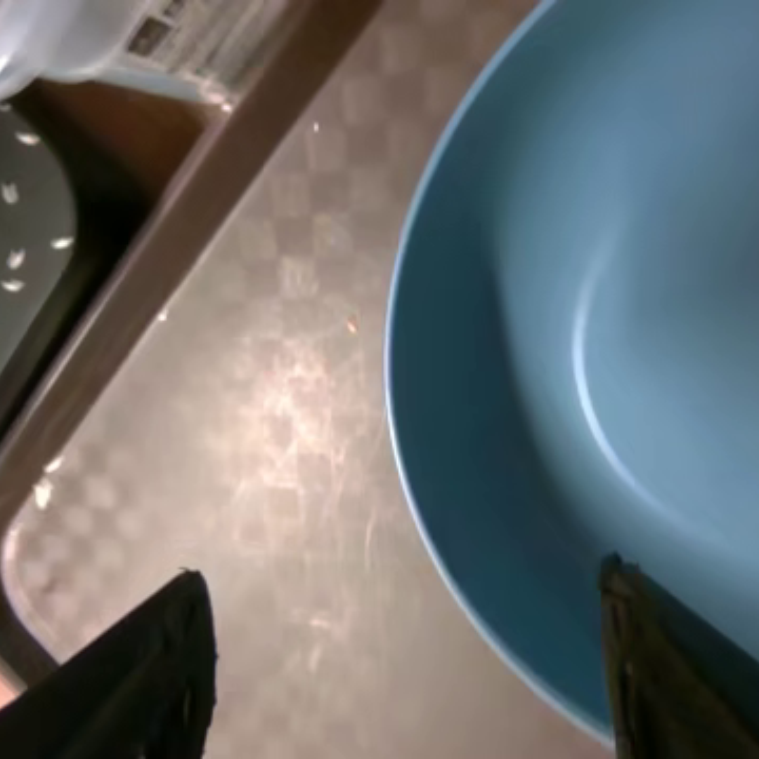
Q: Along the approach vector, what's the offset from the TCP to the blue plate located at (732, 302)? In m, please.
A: About 0.101 metres, forward only.
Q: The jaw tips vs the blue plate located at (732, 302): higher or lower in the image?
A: In the image, the jaw tips appear lower than the blue plate located at (732, 302).
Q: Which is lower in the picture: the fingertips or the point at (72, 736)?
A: The point at (72, 736) is lower in the picture.
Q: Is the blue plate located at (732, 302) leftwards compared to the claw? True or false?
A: false
